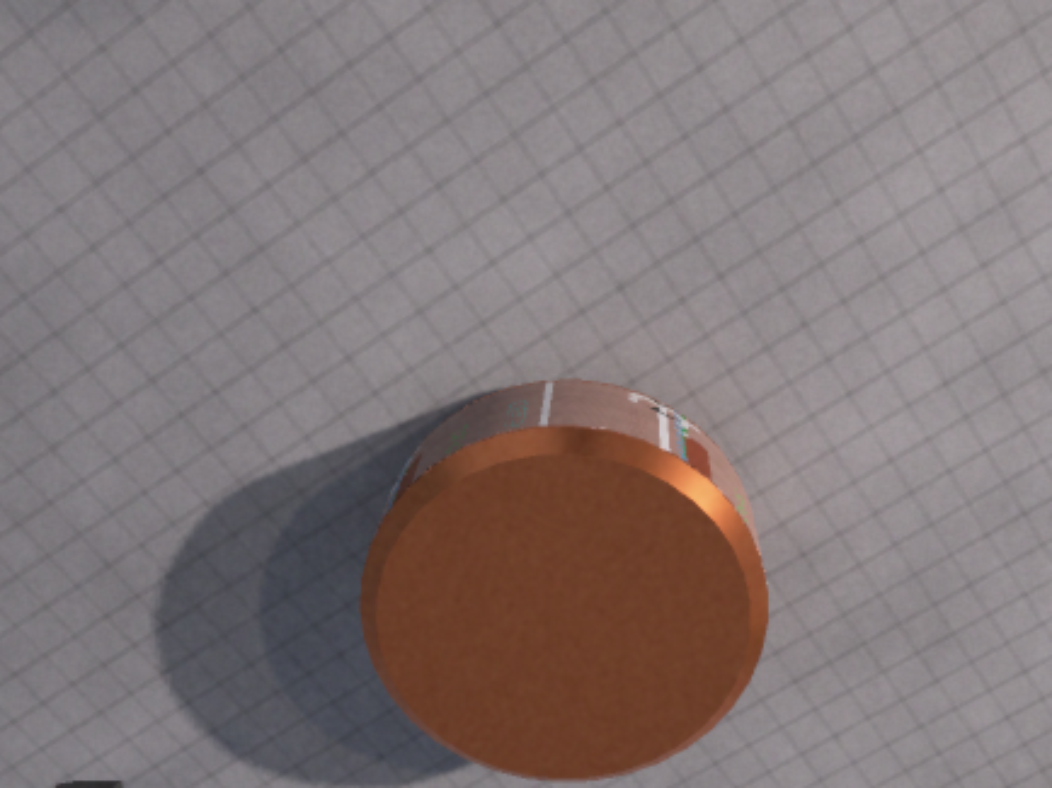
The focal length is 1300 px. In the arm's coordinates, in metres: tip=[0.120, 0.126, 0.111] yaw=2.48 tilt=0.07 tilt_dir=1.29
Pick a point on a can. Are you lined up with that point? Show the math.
Can: pixel (565, 583)
Where the gripper would land: (606, 359)
Error right in the picture ~ -0.009 m
Error up in the picture ~ -0.035 m
Picture right, in the arm's axes = (cos(yaw), sin(yaw)) = (cos(2.48), sin(2.48)) = (-0.789, 0.614)
Picture up, in the arm's axes = (-sin(yaw), cos(yaw)) = (-0.614, -0.789)
Move = error right * picture right + error up * picture up = -0.009 * (-0.789, 0.614) + (-0.035) * (-0.614, -0.789) = (0.029, 0.022) m
New position = tip + move = (0.120, 0.126) + (0.029, 0.022) = (0.149, 0.148) m
Length of the move = sqrt(0.029**2 + 0.022**2) = 0.036 m
Lined up (within 0.02 m)? 0.036 >= 0.02, so no
